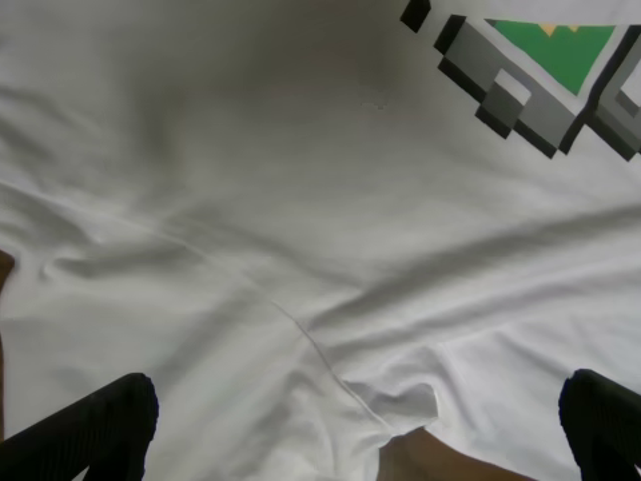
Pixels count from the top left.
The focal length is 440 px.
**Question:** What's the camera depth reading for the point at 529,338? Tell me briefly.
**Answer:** Around 204 mm.

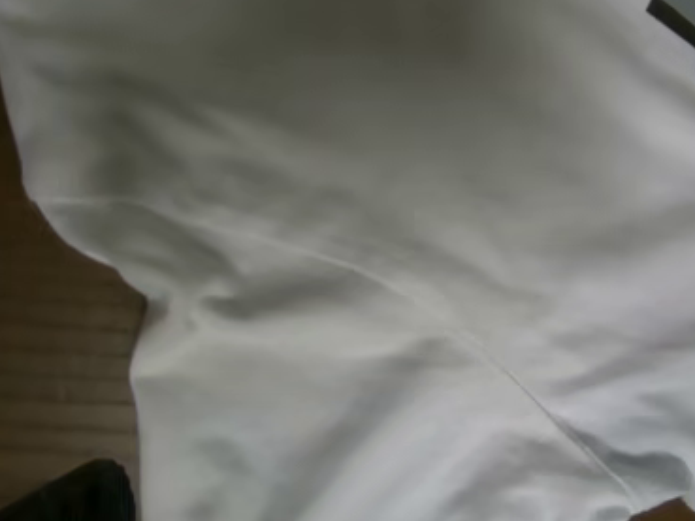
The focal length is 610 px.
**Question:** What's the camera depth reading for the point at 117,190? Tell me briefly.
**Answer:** Around 175 mm.

